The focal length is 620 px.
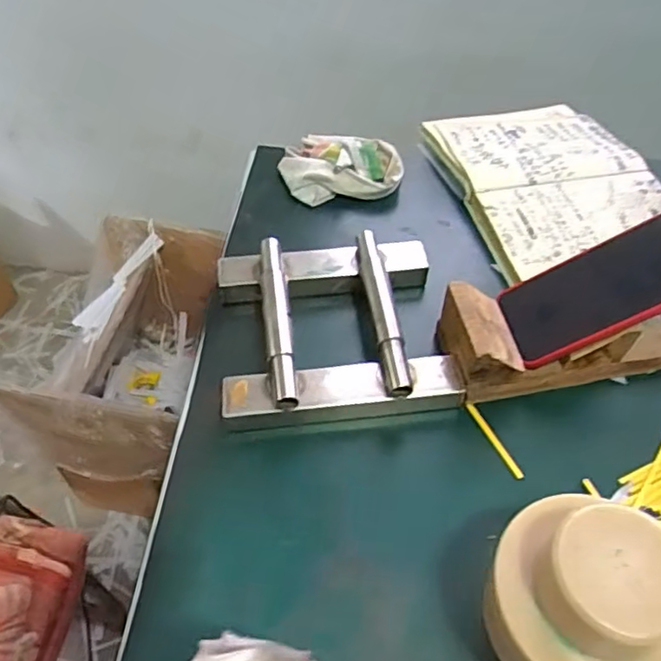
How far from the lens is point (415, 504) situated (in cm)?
46.7

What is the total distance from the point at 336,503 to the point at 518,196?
0.388 metres

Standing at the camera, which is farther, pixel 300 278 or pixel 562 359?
pixel 300 278

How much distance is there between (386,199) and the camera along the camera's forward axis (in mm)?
687

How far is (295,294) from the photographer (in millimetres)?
596

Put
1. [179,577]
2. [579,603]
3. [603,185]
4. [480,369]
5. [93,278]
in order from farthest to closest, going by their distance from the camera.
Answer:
[93,278] > [603,185] > [480,369] > [179,577] > [579,603]

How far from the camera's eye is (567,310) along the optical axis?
52.8 cm

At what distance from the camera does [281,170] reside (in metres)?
0.694

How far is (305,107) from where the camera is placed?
4.437 feet

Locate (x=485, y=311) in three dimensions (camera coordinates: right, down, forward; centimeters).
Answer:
(12.9, -1.6, 51.9)

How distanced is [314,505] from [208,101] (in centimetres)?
118.6

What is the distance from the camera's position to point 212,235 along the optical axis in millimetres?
1076

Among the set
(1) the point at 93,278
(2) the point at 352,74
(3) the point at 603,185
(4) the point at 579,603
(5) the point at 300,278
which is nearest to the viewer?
(4) the point at 579,603

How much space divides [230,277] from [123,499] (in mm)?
729

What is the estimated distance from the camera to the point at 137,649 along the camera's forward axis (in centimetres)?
41.8

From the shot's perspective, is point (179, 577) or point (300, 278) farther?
point (300, 278)

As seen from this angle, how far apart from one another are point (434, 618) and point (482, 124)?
564mm

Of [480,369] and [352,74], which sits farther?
[352,74]

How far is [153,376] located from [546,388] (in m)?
0.839

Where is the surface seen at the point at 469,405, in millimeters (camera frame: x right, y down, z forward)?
(116, 63, 521)

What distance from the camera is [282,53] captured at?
1.236 metres

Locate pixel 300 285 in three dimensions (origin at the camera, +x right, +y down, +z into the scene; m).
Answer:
(-0.028, -0.042, 0.589)

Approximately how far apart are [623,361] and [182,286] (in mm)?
841
